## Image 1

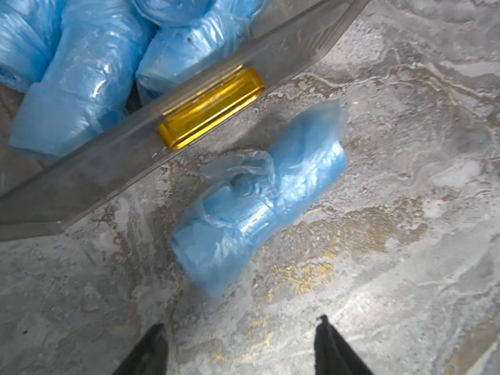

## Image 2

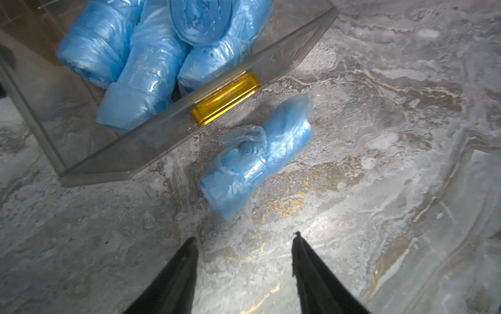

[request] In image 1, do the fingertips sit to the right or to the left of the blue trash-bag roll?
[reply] right
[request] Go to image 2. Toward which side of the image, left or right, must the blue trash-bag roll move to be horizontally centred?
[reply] right
